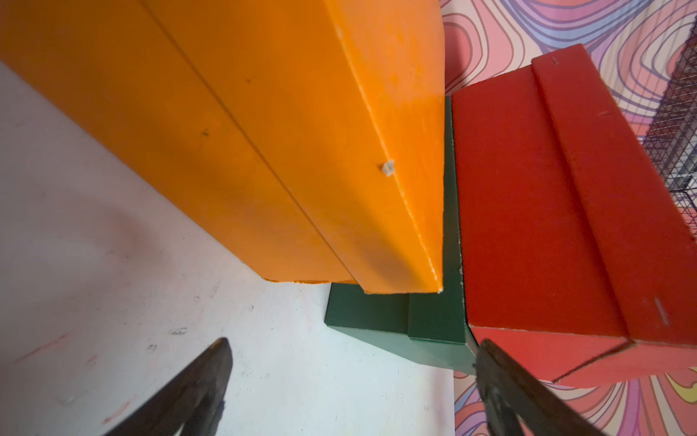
### what depth is the spot at pixel (572,330) at
1. 29 cm
2. 14 cm
2

### Estimate the extra distance from the camera to the spot at pixel (159,293) compared with the spot at pixel (208,148).
1. 3 cm
2. 2 cm
1

### Check: the spot at pixel (536,334) nearer than 26 cm to camera?
1. Yes
2. No
1

### Kindly provide the distance between the spot at pixel (572,330) and the spot at pixel (557,311). No need to be exact.
1 cm

### Compute the depth of the spot at pixel (557,311) in camera coordinates.
1. 26 cm
2. 15 cm
2

### Which is closer to where the photo was taken from, the spot at pixel (392,83) or the spot at pixel (219,274)?
1. the spot at pixel (219,274)
2. the spot at pixel (392,83)
2

